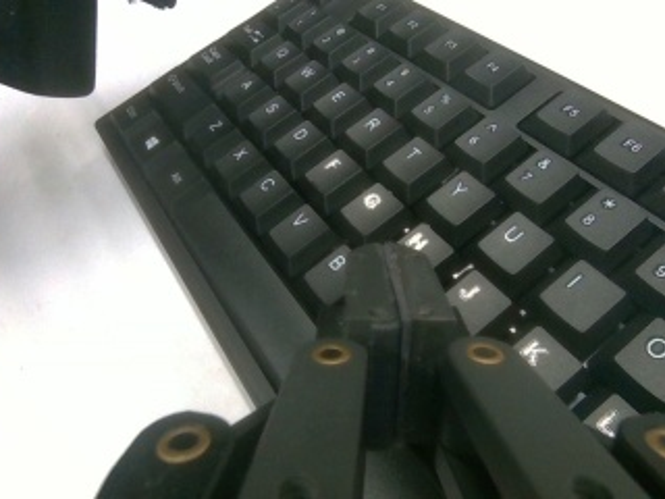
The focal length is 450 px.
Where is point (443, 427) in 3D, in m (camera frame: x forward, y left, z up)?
(0.071, -0.018, -0.028)

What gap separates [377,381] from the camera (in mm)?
74

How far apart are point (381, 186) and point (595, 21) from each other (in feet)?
0.400

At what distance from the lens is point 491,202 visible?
11.6 centimetres

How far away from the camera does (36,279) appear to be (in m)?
0.168

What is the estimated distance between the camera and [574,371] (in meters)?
0.091

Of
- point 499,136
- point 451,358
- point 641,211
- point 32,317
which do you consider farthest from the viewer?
point 32,317

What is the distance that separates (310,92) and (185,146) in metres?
0.048

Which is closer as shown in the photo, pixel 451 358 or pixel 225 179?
pixel 451 358

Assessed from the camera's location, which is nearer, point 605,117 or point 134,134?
point 605,117

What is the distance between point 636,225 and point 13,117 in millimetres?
267

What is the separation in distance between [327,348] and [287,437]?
0.064ft

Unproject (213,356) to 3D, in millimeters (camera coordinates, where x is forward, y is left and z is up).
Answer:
(136, 36, -32)

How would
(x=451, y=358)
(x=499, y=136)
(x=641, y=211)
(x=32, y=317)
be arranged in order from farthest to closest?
1. (x=32, y=317)
2. (x=499, y=136)
3. (x=641, y=211)
4. (x=451, y=358)

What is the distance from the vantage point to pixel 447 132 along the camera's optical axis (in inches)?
5.21

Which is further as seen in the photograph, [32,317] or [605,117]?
[32,317]

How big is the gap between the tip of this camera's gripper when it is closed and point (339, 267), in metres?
0.011

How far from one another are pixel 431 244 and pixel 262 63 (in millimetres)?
102

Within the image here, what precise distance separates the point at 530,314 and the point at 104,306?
5.26 inches

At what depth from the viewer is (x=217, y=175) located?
0.149m

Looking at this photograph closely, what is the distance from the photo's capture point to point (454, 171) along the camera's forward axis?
0.422 ft

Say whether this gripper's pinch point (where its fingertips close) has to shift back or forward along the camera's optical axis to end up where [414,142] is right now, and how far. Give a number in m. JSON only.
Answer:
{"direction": "forward", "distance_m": 0.019}

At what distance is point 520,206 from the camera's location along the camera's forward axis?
0.117 m

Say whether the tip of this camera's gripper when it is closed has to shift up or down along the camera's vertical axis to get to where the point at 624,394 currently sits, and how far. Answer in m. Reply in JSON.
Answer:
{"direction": "down", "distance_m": 0.021}

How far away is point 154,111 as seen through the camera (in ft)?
0.572

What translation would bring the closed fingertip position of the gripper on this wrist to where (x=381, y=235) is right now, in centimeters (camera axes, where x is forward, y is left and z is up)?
(0.9, -0.2, 1.2)

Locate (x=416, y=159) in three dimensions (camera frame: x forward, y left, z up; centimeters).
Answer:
(12.8, -2.4, 2.6)
